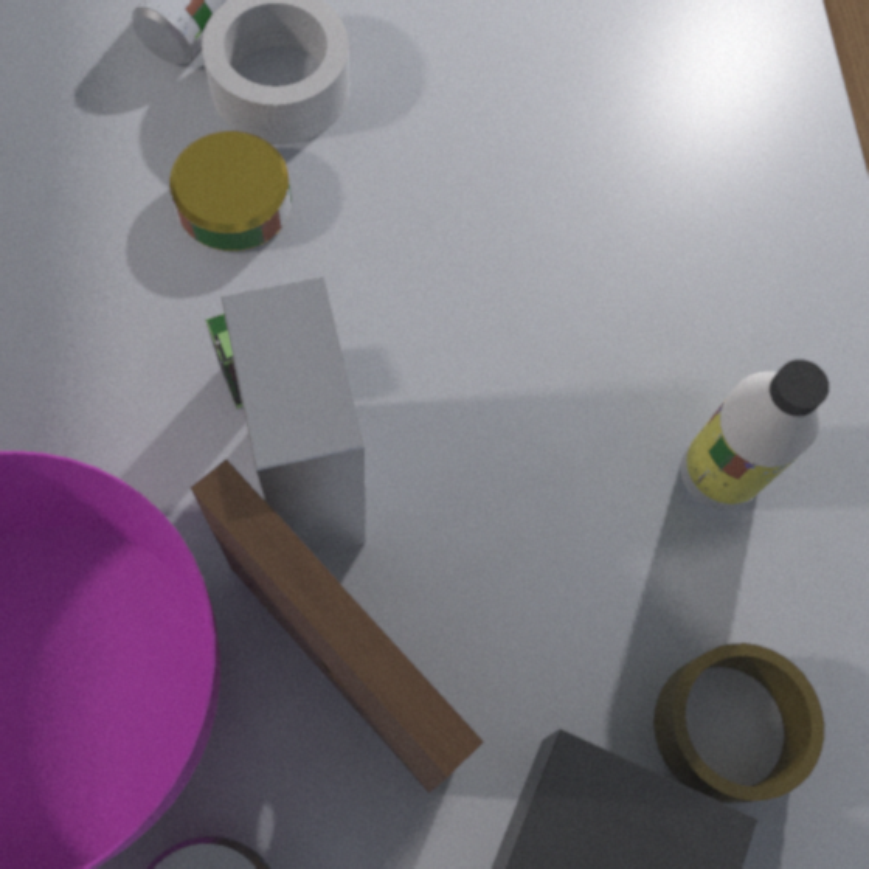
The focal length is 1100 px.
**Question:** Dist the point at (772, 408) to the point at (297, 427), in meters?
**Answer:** About 0.274 m.

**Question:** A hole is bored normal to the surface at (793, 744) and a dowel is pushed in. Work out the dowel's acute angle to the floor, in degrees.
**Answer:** About 0°.

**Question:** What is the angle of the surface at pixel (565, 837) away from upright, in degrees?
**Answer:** About 90°.

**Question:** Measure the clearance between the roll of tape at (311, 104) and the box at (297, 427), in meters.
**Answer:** About 0.219 m.

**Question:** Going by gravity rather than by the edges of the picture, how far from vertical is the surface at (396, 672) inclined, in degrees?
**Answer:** About 90°.

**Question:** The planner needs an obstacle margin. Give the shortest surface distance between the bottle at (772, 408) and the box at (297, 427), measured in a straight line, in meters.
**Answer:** About 0.222 m.

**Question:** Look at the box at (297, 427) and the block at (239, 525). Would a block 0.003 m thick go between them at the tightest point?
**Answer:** Yep.

